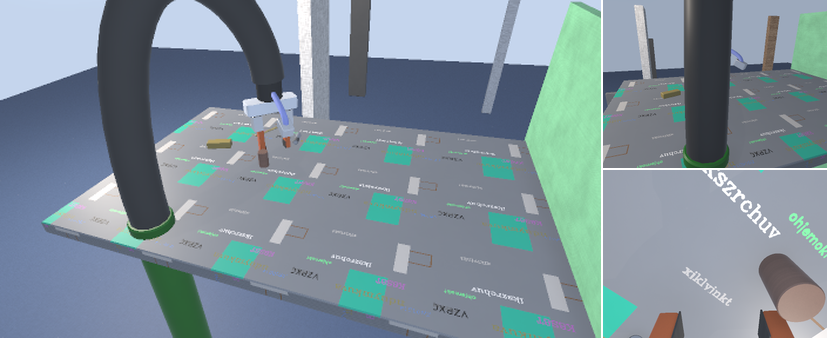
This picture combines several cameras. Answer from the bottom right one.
Along the camera's viewing axis, the spot at pixel (792, 180) is 10 centimeters out.
The picture puts the spot at pixel (670, 228) at a depth of 11 centimeters.
The vector from the spot at pixel (667, 186) to the cylinder near (791, 289) has a length of 9 centimeters.
